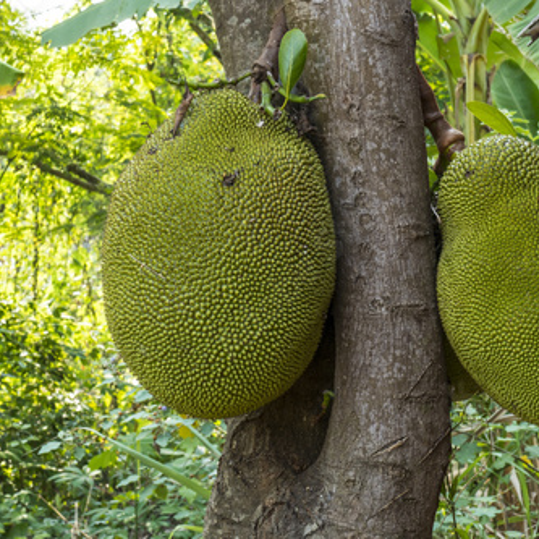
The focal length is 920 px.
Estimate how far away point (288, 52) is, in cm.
109.2
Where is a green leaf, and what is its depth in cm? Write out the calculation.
Pixel: (159, 466)
Edges: (81, 428), (209, 494)
Apparent span = √((209 − 81)² + (494 − 428)²) = 144 px
Real span ≈ 22.4 cm
Depth = focal length × real span / apparent span = 920 × 22.4 / 144 = 143.1 cm
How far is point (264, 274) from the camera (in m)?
1.027
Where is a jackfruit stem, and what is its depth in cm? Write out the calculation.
Pixel: (439, 127)
Edges: (418, 68), (450, 161)
Apparent span = √((450 − 418)² + (161 − 68)²) = 98 px
Real span ≈ 13.1 cm
Depth = focal length × real span / apparent span = 920 × 13.1 / 98 = 123.0 cm
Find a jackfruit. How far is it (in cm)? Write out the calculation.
Pixel: (219, 259)
Edges: (206, 415), (232, 91)
Apparent span = √((232 − 206)² + (415 − 91)²) = 325 px
Real span ≈ 36.9 cm
Depth = focal length × real span / apparent span = 920 × 36.9 / 325 = 104.5 cm
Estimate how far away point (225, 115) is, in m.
1.121
